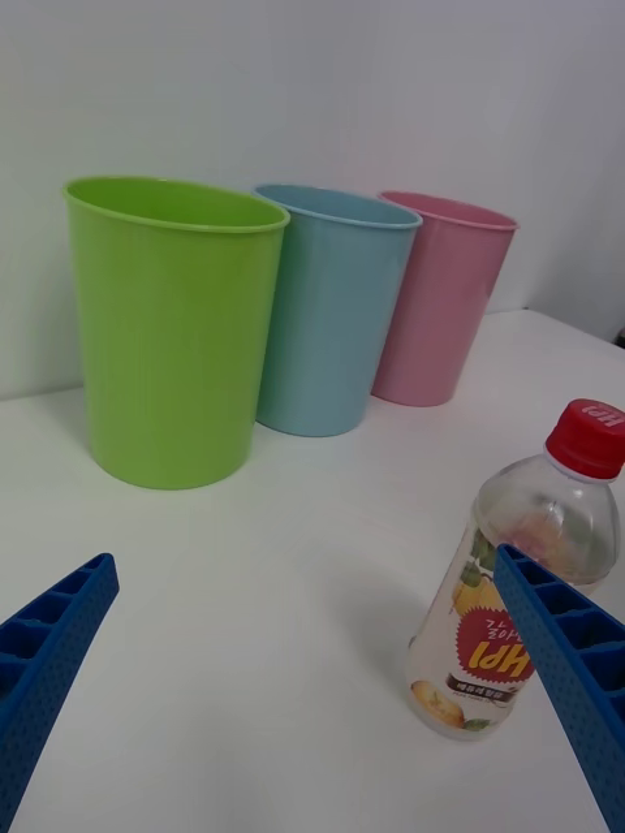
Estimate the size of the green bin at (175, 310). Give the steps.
Physical size ≈ 26.5 cm
Edges: (129, 482), (180, 183)
Apparent size = √((180 − 129)² + (482 − 183)²) = 303 px
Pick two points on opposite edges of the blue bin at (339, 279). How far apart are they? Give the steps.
Physical size ≈ 26.1 cm
Edges: (338, 191), (338, 432)
Apparent size = 432 − 191 = 241 px
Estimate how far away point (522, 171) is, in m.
0.839
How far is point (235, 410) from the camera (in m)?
0.431
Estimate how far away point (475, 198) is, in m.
0.803
